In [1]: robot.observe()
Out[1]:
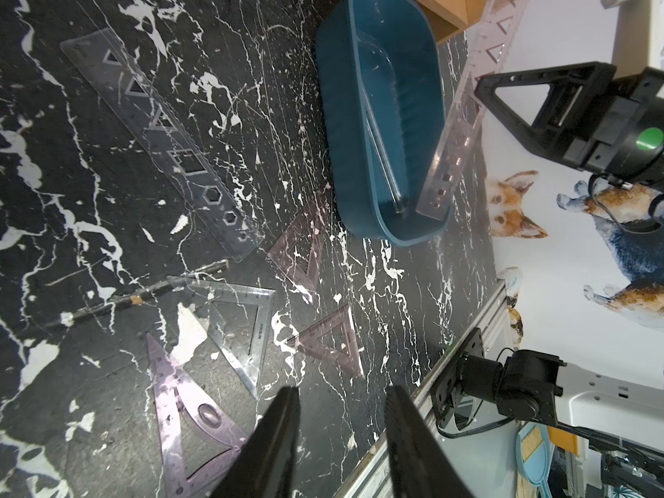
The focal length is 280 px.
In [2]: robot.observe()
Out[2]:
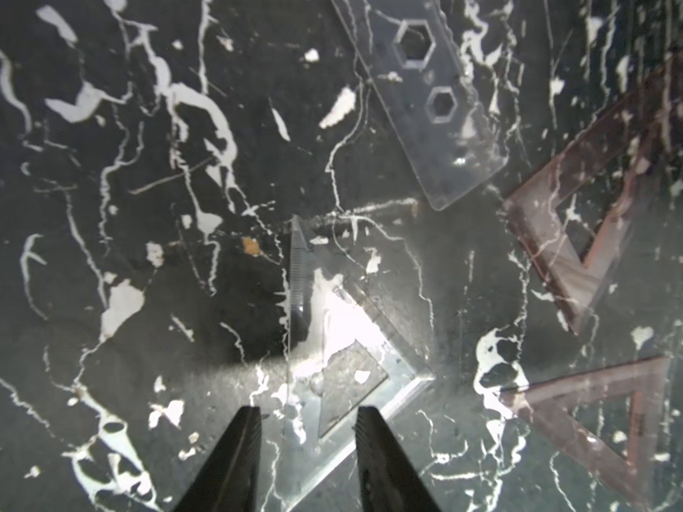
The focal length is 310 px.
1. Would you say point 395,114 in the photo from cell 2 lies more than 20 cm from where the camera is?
no
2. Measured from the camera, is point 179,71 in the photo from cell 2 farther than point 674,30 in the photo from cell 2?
no
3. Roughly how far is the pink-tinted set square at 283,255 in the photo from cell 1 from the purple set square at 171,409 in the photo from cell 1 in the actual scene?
About 13.2 cm apart.
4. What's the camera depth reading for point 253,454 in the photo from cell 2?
It's roughly 8.6 cm from the lens.
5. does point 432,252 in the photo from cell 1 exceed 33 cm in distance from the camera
yes
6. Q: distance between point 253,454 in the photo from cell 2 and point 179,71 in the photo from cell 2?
10.8 cm or so.
